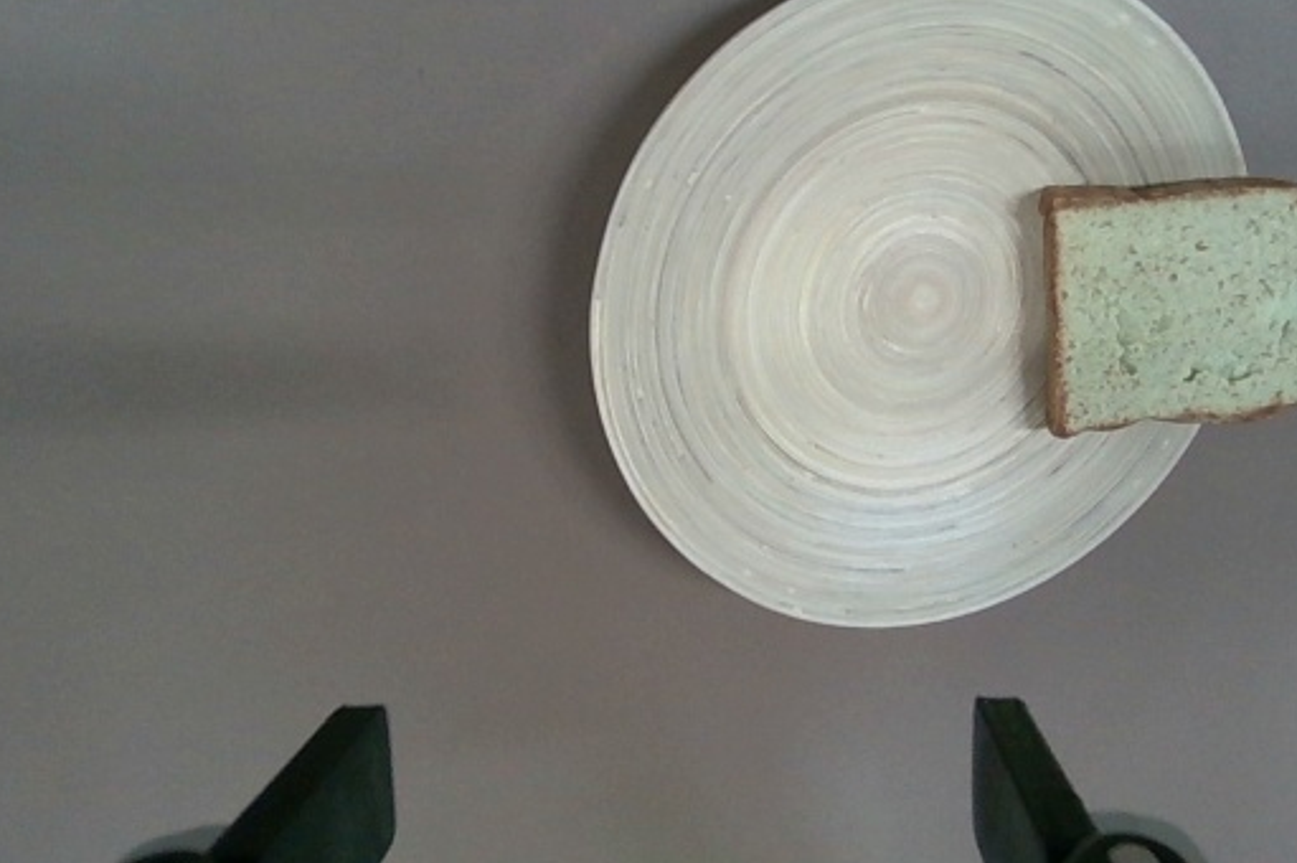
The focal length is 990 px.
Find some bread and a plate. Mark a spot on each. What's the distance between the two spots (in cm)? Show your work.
Bread: pixel (1211, 305), depth ≈ 43.8 cm
Plate: pixel (843, 290), depth ≈ 43.9 cm
Offset across the image ≈ 16.5 cm
Depth offset = 43.9 − 43.8 = 0.1 cm
Straight-line distance = √(offset across the image² + depth offset²) = √(16.5² + 0.1²) = 16.5 cm
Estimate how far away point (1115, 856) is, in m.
0.104
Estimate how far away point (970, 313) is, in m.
0.459
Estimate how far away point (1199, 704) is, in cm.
59.6
